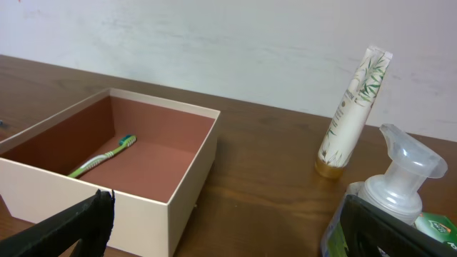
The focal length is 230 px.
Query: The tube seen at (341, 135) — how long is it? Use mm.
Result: Somewhere around 204 millimeters.
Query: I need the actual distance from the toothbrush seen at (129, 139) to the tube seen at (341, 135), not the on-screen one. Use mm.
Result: That's roughly 338 millimeters.
